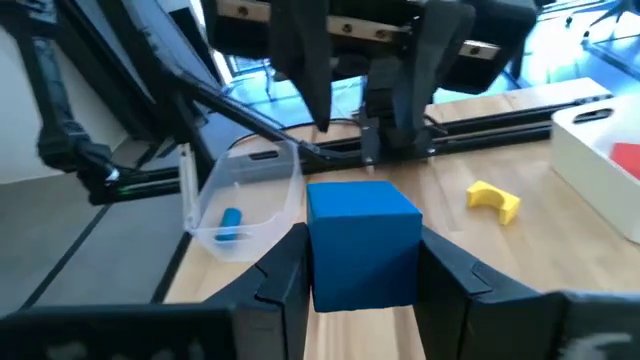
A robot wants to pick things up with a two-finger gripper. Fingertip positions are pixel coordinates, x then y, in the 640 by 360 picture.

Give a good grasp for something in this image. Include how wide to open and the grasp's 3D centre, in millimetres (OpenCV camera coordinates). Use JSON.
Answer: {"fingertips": [[463, 192], [524, 218]], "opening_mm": 85, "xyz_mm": [231, 33, 451]}

